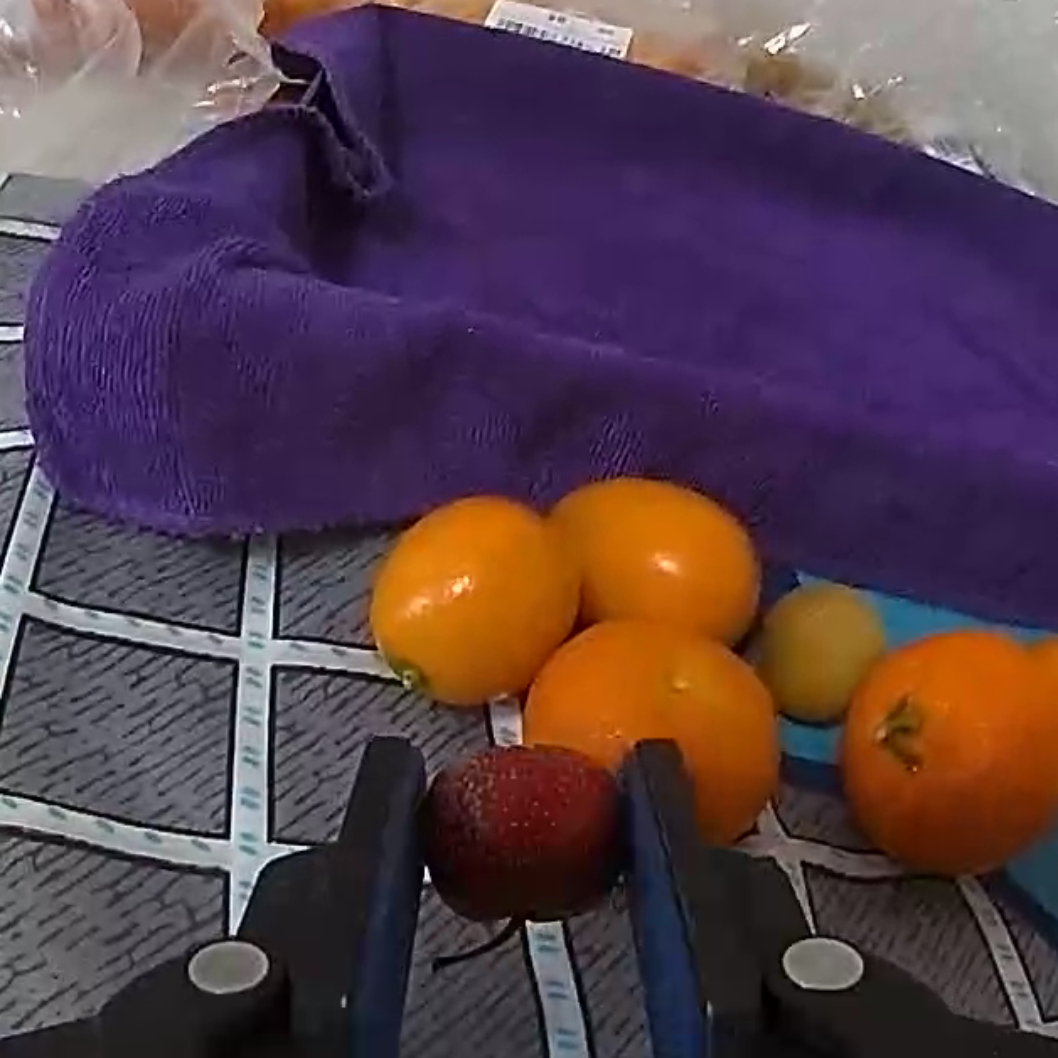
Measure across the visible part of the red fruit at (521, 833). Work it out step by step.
Physical span ≈ 1.9 cm
Edges: (519, 746), (524, 918)
Span in the image = √((524 − 519)² + (918 − 746)²) = 172 px
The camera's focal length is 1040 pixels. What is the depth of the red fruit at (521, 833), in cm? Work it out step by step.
Depth = focal length × physical span ÷ span in the image = 1040 × 1.9 ÷ 172 = 11.5 cm
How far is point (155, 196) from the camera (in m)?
0.18
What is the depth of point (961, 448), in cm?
19.8
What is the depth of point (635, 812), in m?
0.11
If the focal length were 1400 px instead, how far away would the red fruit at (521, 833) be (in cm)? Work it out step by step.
Depth = focal length × physical span ÷ span in the image = 1400 × 1.9 ÷ 172 = 15.5 cm
